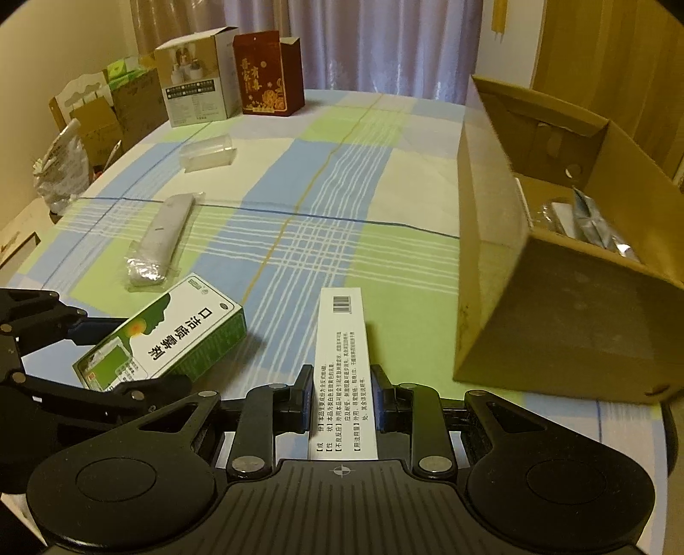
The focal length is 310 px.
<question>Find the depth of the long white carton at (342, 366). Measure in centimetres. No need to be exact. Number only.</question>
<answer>12</answer>
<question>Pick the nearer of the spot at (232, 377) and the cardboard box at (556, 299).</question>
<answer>cardboard box at (556, 299)</answer>
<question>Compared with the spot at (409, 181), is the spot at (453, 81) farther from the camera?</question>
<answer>yep</answer>
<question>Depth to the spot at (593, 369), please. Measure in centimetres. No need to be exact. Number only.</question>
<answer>15</answer>
